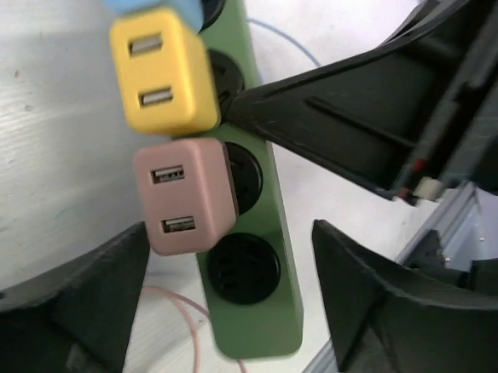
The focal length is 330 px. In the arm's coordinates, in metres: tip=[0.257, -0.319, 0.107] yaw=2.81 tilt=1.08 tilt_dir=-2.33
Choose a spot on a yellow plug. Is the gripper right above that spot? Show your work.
Yellow plug: at (161, 60)
Where the gripper would land: (232, 226)
Error right in the image ≈ -0.046 m
Error up in the image ≈ 0.056 m
Image right, in the arm's axes = (cos(yaw), sin(yaw)) = (cos(2.81), sin(2.81)) = (-0.946, 0.326)
Image up, in the arm's axes = (-sin(yaw), cos(yaw)) = (-0.326, -0.946)
Move = error right * image right + error up * image up = -0.046 * (-0.946, 0.326) + 0.056 * (-0.326, -0.946) = (0.025, -0.068) m
New position = tip + move = (0.257, -0.319) + (0.025, -0.068) = (0.282, -0.387) m
Length of the move = sqrt(0.025^2 + (-0.068)^2) = 0.072 m
Lined up (within 0.02 m)? 0.072 >= 0.02, so no
